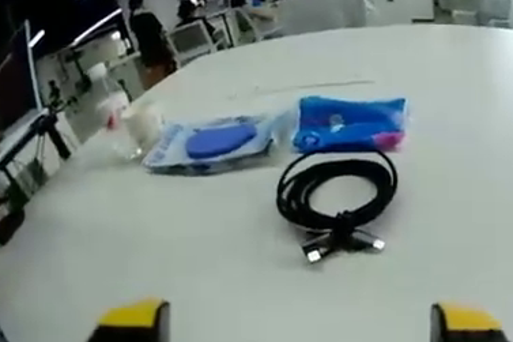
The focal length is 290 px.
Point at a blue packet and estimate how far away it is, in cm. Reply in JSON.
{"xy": [331, 123], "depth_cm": 34.6}
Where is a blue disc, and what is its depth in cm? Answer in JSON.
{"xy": [217, 142], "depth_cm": 37.6}
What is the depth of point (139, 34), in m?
2.776
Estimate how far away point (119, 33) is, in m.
4.379
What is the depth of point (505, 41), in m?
0.605
